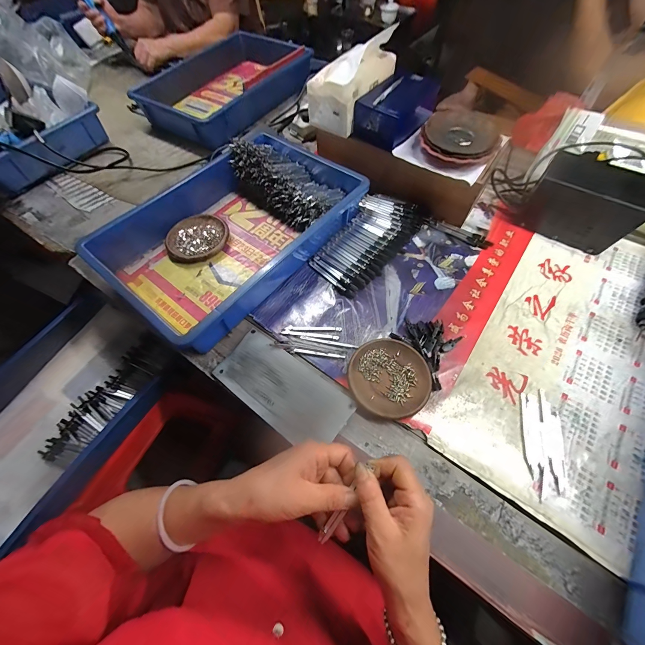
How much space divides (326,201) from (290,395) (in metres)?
0.344

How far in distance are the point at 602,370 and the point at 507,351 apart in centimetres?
12.7

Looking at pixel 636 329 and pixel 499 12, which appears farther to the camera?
pixel 499 12

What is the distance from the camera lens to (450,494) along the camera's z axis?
347 millimetres

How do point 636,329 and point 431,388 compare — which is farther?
point 636,329

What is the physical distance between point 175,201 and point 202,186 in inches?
2.48

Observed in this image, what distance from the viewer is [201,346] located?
41.0 centimetres

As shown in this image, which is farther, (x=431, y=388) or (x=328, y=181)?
(x=328, y=181)

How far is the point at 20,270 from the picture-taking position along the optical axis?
3.479 feet

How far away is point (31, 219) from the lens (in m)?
0.585

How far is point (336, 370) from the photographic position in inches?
16.84

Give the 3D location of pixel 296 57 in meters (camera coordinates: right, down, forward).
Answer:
(-0.068, -0.683, 0.737)

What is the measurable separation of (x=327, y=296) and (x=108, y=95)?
97.5 cm

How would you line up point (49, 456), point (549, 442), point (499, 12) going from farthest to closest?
1. point (499, 12)
2. point (49, 456)
3. point (549, 442)

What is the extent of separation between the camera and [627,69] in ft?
1.924

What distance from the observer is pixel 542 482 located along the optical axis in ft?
1.139

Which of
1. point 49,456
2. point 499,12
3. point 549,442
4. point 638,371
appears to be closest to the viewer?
point 549,442

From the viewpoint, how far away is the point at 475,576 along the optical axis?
0.313m

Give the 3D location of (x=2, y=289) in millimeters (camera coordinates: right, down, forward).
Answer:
(-1213, -126, 1084)

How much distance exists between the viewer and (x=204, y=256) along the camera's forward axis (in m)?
0.517

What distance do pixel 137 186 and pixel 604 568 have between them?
0.968 metres

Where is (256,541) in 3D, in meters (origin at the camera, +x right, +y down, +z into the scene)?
(-0.089, 0.299, 0.391)

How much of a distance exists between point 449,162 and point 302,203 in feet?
0.842
